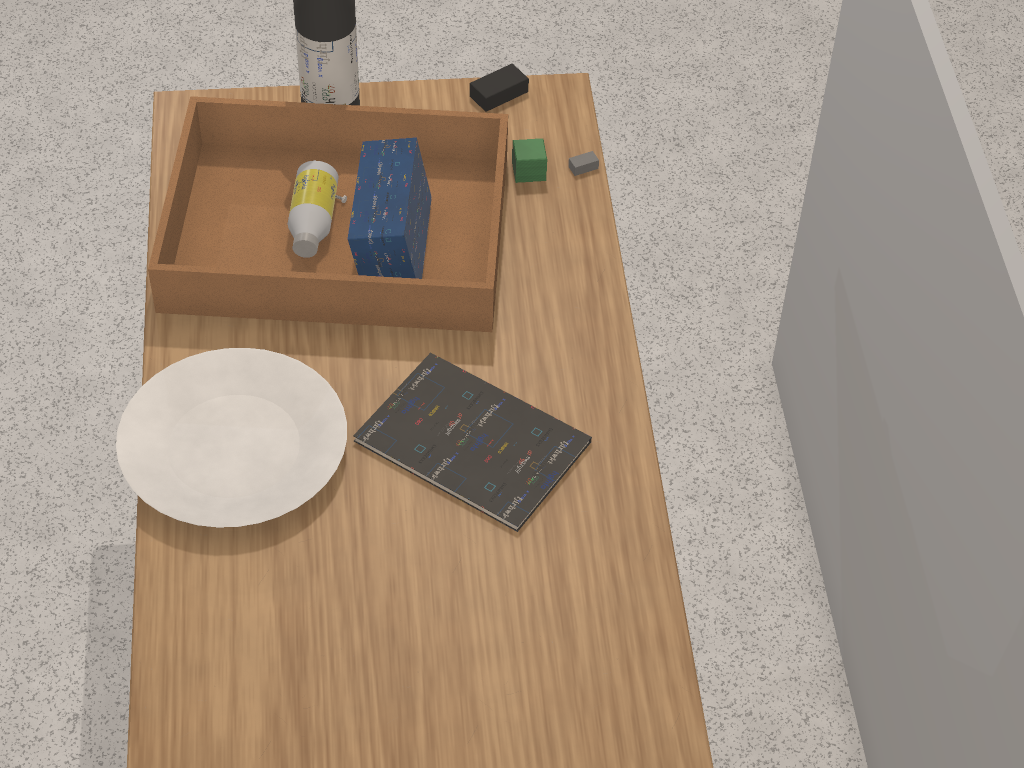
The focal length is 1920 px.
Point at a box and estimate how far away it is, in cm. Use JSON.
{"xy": [390, 210], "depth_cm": 223.9}
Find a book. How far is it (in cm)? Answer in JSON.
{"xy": [473, 441], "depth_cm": 214.8}
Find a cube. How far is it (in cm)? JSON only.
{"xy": [529, 160], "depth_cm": 240.4}
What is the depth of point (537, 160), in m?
2.40
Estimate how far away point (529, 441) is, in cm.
215.0
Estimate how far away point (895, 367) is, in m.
2.38
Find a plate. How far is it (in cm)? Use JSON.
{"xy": [231, 437], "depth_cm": 215.2}
